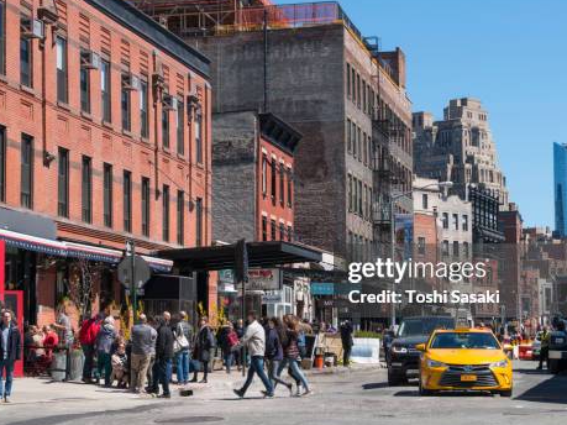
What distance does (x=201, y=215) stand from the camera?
50368 millimetres

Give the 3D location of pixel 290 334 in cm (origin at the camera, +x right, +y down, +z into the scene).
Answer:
(16, 260, 2609)

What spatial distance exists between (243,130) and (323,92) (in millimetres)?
12678

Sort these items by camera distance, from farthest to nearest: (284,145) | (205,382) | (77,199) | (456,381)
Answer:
(284,145) → (77,199) → (205,382) → (456,381)

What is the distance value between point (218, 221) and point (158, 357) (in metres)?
34.1

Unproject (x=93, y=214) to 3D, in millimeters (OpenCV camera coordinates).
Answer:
(-6117, 60, 39043)

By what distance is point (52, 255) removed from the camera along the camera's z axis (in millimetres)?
34707

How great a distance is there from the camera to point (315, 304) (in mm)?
70299

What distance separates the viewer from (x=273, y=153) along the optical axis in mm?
62777

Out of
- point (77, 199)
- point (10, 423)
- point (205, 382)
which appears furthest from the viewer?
point (77, 199)

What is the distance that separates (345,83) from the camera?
71.0m

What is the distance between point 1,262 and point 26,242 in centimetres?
80

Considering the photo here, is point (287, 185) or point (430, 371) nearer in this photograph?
point (430, 371)

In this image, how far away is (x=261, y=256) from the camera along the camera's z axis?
4305 centimetres

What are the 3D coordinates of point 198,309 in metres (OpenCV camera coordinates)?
(-3.19, 3.63, 45.51)

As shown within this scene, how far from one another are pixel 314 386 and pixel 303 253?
36.9 feet

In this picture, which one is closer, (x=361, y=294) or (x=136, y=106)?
(x=136, y=106)

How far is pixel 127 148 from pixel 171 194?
463 cm

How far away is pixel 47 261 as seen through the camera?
35.1 m

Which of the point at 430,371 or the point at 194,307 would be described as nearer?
the point at 430,371

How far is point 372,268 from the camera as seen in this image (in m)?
76.0

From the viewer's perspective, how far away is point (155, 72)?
44496 millimetres

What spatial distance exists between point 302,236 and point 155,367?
4584 cm
